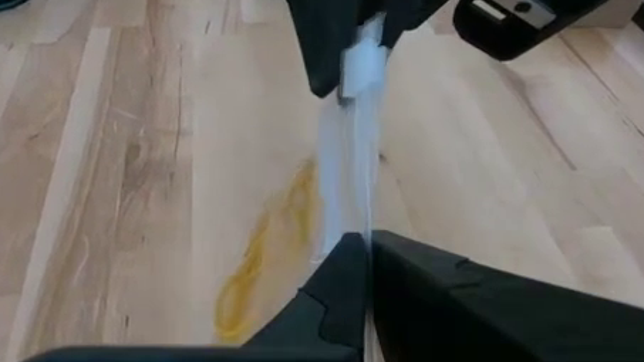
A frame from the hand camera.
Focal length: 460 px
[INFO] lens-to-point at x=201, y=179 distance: 11.7 inches.
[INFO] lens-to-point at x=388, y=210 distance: 11.6 inches.
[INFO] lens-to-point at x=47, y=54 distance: 14.4 inches.
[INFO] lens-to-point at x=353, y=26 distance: 5.1 inches.
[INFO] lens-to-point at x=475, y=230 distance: 11.4 inches.
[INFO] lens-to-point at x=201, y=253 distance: 10.4 inches.
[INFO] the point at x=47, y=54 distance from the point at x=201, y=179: 7.4 inches.
